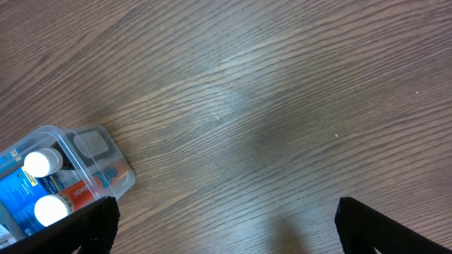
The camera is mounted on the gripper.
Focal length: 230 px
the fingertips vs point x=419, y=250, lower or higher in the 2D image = higher
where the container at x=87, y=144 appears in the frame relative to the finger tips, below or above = above
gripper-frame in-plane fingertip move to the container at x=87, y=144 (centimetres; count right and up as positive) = (-18.2, -7.7)
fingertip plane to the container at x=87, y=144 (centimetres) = 19.1
